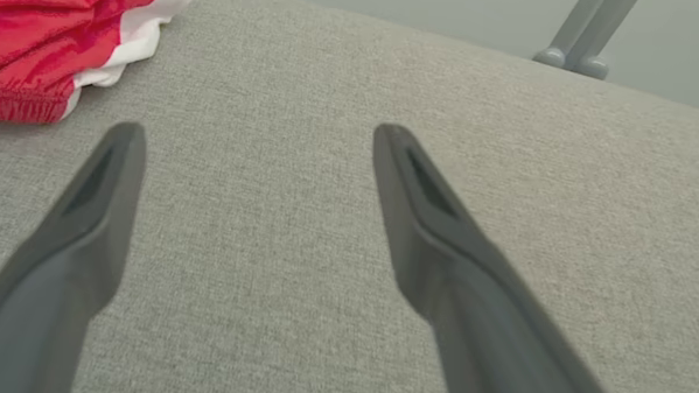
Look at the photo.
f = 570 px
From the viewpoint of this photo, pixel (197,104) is 286 mm away.
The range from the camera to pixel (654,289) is 297 mm.
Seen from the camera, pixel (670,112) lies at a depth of 461 mm.
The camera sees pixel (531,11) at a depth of 743 mm.
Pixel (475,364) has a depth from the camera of 72 mm.
